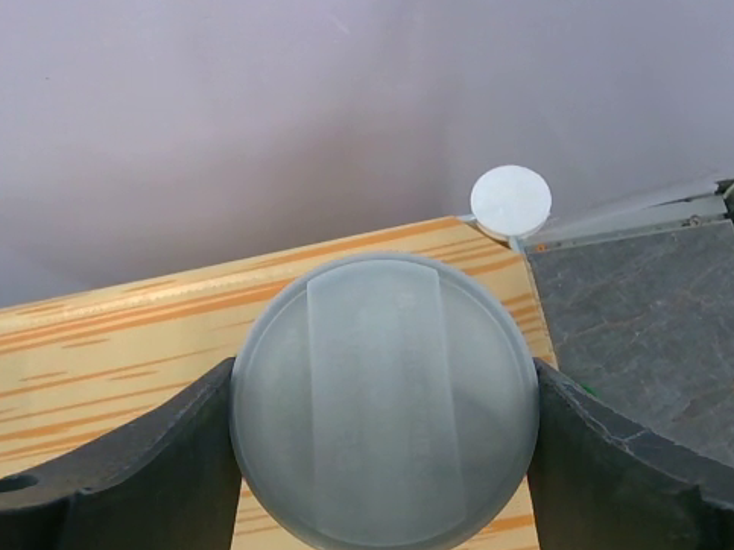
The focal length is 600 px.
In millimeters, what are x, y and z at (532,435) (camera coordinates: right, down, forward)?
(35, 34, 123)

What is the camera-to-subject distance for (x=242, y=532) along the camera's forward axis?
0.236m

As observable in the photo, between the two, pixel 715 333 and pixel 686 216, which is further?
pixel 686 216

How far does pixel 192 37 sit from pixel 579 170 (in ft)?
1.166

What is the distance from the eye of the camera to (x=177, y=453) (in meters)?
0.094

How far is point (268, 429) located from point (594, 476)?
0.065 meters

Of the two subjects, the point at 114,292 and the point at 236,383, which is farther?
the point at 114,292

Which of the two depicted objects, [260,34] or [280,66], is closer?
[260,34]

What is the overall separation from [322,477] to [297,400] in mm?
17

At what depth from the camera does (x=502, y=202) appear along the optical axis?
0.267 metres

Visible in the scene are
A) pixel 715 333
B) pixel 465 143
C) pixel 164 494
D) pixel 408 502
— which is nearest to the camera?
pixel 164 494

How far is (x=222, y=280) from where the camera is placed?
0.280 m

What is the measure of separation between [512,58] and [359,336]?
1.067 ft

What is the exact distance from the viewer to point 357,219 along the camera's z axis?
21.53 inches

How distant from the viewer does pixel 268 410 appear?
0.123 metres

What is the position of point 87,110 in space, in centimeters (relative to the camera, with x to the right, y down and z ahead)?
(-17.4, -10.2, 38.2)

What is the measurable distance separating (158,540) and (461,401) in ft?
0.206

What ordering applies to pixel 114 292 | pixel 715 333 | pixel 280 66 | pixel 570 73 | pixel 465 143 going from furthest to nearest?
pixel 715 333, pixel 465 143, pixel 570 73, pixel 280 66, pixel 114 292

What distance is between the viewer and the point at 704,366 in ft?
1.765

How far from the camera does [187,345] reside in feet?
0.892

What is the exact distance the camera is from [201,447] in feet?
0.349

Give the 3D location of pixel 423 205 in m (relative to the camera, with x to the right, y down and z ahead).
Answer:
(0.052, -0.062, 0.545)

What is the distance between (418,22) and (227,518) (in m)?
0.315
